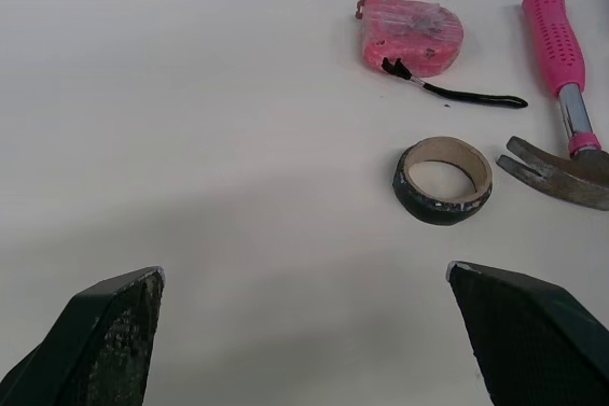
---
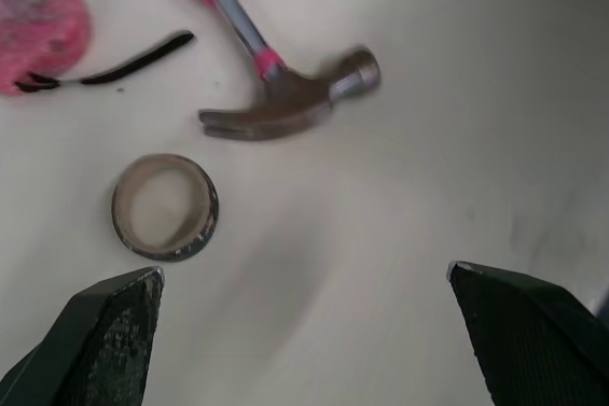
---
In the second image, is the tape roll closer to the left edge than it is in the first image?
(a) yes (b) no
a

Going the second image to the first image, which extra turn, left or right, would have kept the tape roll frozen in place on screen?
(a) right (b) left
a

